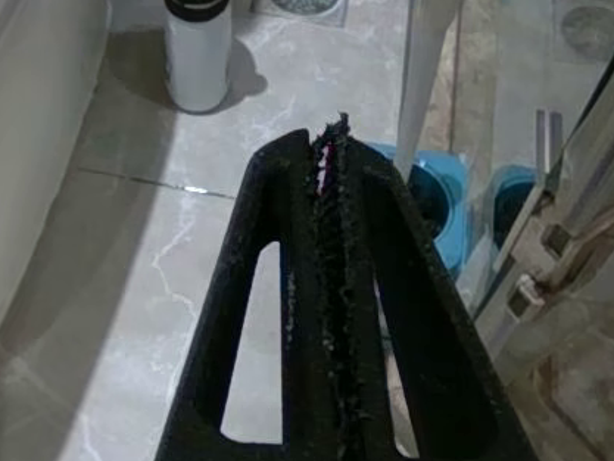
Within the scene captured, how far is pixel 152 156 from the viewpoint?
85.9cm

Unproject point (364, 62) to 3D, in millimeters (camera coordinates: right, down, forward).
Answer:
(52, -167, 945)

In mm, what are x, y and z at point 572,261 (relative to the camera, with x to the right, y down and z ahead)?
(129, 15, 484)

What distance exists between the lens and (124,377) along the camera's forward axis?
74.9 cm

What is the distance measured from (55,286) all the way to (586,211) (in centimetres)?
48.2

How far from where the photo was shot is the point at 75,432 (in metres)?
0.72

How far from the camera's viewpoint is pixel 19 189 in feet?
2.45

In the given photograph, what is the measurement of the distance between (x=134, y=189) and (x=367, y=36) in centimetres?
29.5

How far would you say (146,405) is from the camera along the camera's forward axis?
0.74 meters

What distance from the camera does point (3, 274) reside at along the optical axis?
0.74 meters

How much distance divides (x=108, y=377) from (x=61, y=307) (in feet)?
0.25

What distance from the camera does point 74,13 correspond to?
82.7 centimetres

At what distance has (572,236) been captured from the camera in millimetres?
465

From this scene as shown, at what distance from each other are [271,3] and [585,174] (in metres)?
0.60

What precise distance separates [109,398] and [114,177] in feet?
0.69

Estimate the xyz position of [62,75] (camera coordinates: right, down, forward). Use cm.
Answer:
(-21.7, -13.5, 80.6)

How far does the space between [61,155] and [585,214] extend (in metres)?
0.52

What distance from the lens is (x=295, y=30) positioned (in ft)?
3.13
